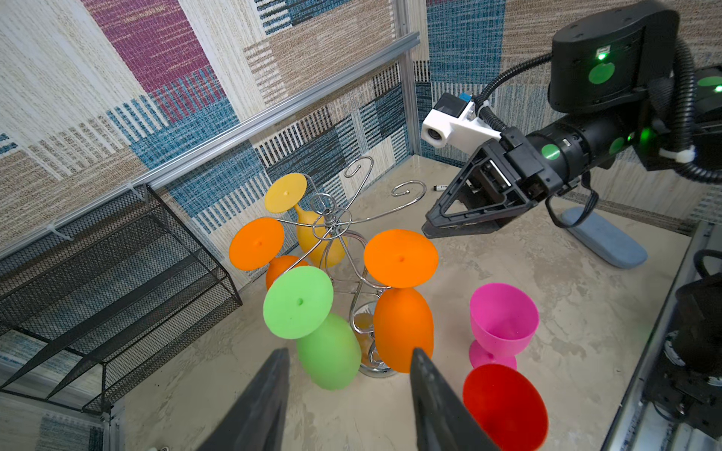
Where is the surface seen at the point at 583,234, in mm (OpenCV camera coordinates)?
(517, 34, 551)

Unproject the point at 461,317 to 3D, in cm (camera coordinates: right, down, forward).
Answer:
(24.0, 19.3, 52.6)

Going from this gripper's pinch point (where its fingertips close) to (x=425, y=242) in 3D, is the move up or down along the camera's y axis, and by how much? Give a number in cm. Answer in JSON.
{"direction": "up", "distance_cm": 2.6}

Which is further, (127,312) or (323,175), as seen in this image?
(323,175)

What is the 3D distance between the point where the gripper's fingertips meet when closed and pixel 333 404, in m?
0.48

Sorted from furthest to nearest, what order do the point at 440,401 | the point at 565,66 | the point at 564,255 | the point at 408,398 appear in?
the point at 564,255 > the point at 408,398 > the point at 565,66 > the point at 440,401

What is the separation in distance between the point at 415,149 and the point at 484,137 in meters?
0.80

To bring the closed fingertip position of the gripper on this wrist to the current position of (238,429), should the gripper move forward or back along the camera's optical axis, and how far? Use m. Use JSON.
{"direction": "back", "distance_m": 0.034}

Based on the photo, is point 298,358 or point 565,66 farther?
point 298,358

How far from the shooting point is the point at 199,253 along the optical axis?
0.61 meters

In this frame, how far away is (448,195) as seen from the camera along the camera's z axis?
0.24 metres

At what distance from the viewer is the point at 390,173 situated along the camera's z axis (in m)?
0.98

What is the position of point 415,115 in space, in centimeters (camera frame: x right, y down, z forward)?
(25.6, -35.6, 93.8)

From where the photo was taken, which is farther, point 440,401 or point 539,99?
point 539,99

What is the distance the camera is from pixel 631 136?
0.768ft

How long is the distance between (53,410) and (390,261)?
0.82 m

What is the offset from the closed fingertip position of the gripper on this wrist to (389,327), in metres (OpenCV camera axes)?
(0.052, 0.074, 0.214)

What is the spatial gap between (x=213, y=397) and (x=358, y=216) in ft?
1.89

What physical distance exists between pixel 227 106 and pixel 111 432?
2.478ft

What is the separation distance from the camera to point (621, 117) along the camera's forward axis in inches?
9.11

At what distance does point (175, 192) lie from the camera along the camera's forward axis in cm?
58.4

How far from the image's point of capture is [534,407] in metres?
0.29

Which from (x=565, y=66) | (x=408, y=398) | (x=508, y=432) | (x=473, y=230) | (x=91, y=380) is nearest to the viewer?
(x=565, y=66)

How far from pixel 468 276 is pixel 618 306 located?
248 millimetres

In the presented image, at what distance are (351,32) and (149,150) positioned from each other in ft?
1.90

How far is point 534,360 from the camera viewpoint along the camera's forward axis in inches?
17.39

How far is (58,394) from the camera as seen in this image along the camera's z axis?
0.55 m
